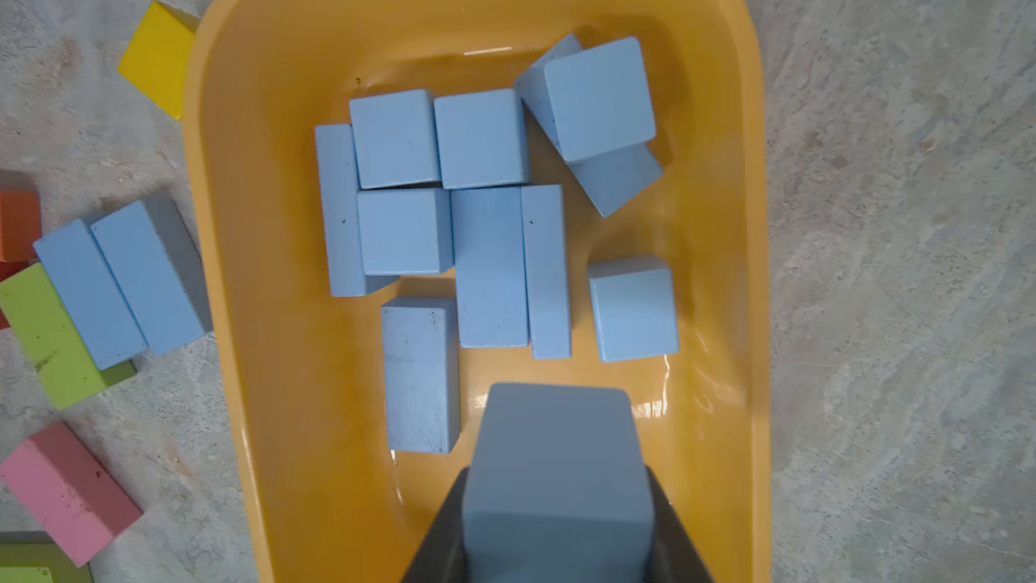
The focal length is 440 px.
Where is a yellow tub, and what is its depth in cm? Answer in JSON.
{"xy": [421, 0], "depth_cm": 14.7}
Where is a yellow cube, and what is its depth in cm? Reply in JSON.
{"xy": [157, 54], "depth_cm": 16.4}
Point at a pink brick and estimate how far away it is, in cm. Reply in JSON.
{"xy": [54, 476], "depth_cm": 20.9}
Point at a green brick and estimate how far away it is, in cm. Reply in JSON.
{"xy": [54, 346], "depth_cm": 20.1}
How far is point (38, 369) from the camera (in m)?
0.20
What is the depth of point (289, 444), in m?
0.15
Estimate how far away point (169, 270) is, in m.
0.19
